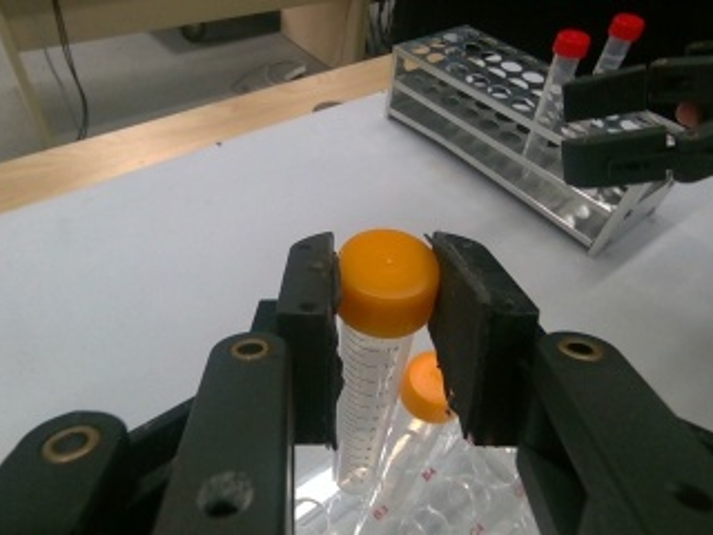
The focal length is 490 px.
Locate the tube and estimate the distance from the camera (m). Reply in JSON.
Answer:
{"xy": [375, 335], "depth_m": 0.101}

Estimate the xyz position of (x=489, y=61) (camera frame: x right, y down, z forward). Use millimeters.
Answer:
(119, -185, 439)

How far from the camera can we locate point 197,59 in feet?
6.719

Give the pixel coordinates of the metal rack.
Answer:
[484, 101]

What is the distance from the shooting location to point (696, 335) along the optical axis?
0.335 m

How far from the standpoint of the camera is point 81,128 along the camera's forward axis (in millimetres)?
1551

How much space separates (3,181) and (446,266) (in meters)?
0.452

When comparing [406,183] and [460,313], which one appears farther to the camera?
[406,183]

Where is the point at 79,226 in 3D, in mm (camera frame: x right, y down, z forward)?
(-207, -31, 349)

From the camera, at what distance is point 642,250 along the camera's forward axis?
39.2 cm

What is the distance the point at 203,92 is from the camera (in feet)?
6.074

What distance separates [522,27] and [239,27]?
1625 mm

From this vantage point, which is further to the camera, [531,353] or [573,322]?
[573,322]

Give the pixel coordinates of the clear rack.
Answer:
(442, 502)

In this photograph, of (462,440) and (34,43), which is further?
(34,43)

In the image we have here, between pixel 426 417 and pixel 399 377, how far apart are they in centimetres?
3.0

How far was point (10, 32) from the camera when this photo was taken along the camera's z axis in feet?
3.953

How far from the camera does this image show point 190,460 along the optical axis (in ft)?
0.169

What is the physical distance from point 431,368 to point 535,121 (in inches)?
11.18

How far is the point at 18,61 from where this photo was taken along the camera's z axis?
127.6cm
